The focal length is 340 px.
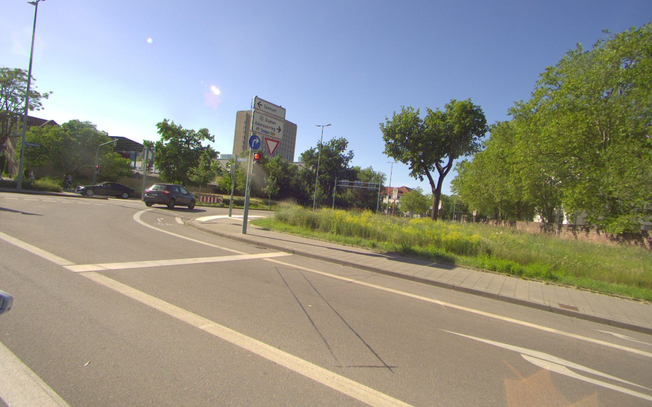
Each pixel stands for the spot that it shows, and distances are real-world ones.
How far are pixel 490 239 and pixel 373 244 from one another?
188 inches

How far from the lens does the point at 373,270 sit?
9390 millimetres

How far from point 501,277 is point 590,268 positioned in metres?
3.59

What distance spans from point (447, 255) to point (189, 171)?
157 feet

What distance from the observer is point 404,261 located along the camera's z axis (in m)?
11.0

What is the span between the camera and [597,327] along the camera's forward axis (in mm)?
6467

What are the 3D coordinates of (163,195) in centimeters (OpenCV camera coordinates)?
(-993, -101, 2032)

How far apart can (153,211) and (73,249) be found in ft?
40.3

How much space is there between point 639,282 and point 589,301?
11.8 feet

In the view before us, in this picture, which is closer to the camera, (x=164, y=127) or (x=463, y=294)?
(x=463, y=294)

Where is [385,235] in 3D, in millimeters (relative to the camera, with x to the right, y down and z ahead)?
(2528, 972, 14486)

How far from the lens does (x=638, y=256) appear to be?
1663 centimetres

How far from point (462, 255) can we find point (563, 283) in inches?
134

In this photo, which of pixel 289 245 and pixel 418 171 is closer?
pixel 289 245

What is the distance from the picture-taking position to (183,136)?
55961 mm

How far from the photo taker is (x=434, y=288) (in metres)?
8.20

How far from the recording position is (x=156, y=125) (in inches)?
2080

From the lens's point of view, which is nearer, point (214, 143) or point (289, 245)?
point (289, 245)

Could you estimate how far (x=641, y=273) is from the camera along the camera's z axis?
1047 centimetres

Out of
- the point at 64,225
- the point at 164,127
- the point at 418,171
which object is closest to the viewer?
the point at 64,225

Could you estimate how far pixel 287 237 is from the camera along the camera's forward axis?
13952 millimetres

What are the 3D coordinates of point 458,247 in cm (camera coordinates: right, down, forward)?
(501, 129, 1280)

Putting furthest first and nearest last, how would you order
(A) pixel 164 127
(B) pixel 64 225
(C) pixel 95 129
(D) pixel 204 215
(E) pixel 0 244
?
1. (A) pixel 164 127
2. (C) pixel 95 129
3. (D) pixel 204 215
4. (B) pixel 64 225
5. (E) pixel 0 244
